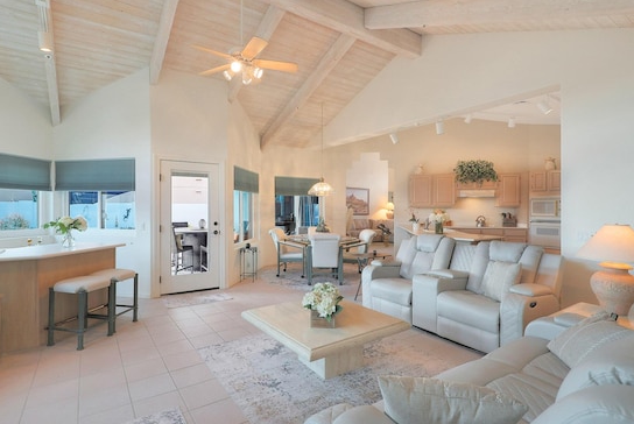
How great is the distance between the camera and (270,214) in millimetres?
7624

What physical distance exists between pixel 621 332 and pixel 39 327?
4.63 meters

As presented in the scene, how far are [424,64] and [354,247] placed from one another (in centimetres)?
338

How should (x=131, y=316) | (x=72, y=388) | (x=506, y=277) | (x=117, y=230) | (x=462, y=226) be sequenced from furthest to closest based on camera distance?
1. (x=462, y=226)
2. (x=117, y=230)
3. (x=131, y=316)
4. (x=506, y=277)
5. (x=72, y=388)

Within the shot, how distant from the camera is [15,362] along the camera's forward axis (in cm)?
286

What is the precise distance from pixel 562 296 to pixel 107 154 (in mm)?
6264

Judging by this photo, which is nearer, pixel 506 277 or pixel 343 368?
pixel 343 368

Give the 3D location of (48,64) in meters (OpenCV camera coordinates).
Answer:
(-3.54, -1.94, 4.19)

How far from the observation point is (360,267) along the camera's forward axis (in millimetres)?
6777

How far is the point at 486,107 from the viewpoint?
15.3 feet

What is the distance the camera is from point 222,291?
5364 mm

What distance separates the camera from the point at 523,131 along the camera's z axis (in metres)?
8.15

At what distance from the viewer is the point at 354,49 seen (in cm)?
543

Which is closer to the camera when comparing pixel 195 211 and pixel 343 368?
pixel 343 368

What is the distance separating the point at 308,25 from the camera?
4.70 m

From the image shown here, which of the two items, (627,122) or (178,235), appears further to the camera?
(178,235)

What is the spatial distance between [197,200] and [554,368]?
4833 millimetres

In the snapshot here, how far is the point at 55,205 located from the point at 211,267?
8.68ft

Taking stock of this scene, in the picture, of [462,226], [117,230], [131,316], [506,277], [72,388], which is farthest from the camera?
[462,226]

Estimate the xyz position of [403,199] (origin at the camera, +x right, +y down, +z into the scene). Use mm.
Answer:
(2265, -331, 9010)

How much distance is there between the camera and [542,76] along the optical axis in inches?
156

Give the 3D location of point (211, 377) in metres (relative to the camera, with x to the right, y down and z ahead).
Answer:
(-0.87, 1.35, 2.71)

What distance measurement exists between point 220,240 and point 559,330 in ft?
14.9
